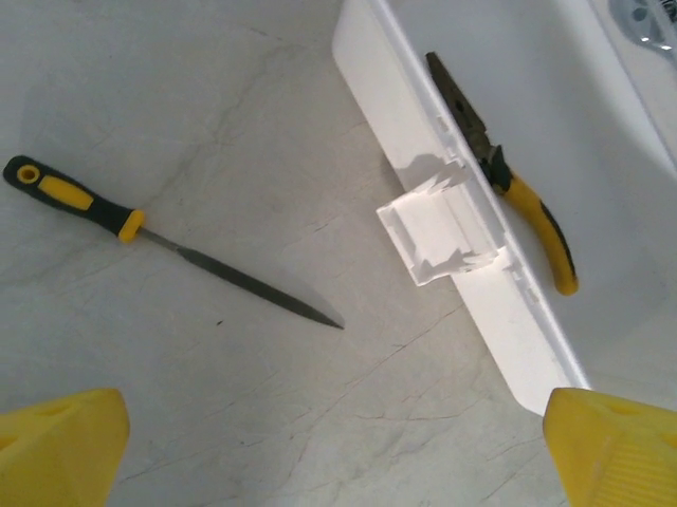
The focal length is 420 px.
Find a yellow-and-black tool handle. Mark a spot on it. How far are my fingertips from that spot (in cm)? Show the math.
Where the fingertips would meet: pixel (336, 411), depth ≈ 9.3 cm
Yellow-and-black tool handle: pixel (55, 189), depth ≈ 18.5 cm
Forward = object depth - fingertip depth = 18.5 - 9.3 = 9.2 cm
Right of the fingertips ≈ -12.6 cm
Down from the fingertips ≈ -6.5 cm
Straight-line distance = √(forward² + right² + down²) = √(9.2² + (-12.6)² + (-6.5)²) = 16.9 cm
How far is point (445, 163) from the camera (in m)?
0.173
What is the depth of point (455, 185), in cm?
17.1
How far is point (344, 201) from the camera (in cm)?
23.1
